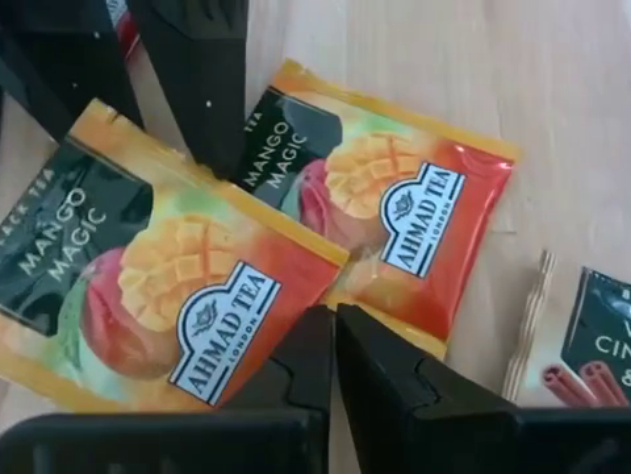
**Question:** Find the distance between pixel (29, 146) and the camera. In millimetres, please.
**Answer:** Roughly 128 millimetres.

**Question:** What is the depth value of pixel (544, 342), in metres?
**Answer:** About 0.105 metres.

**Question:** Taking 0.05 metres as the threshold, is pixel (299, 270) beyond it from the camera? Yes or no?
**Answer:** Yes.

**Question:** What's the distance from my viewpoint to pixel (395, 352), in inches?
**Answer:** It's roughly 3.1 inches from the lens.

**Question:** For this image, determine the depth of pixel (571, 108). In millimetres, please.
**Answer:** About 133 millimetres from the camera.

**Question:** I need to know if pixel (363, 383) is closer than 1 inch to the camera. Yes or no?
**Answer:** No.

